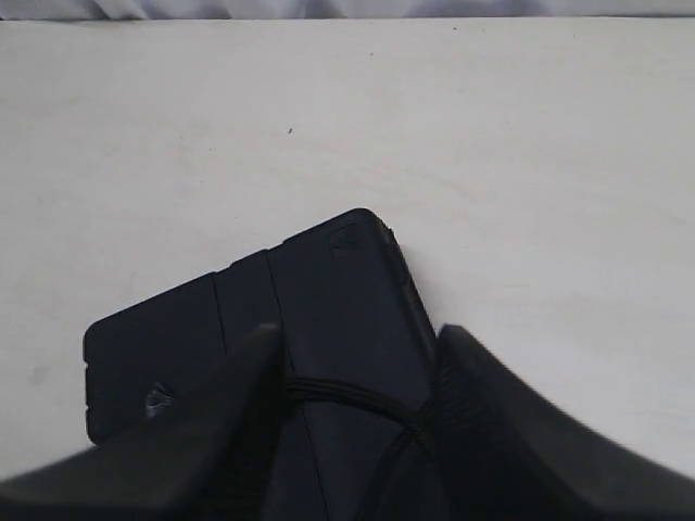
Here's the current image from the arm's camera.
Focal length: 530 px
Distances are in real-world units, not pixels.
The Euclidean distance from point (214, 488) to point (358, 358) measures 0.225 meters.
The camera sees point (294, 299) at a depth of 0.311 meters.
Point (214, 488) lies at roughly 0.063 meters from the camera.
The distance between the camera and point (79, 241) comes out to 0.481 meters.
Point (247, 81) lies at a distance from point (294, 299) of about 0.278 meters.
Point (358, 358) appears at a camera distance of 0.284 meters.
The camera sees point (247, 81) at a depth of 0.509 meters.
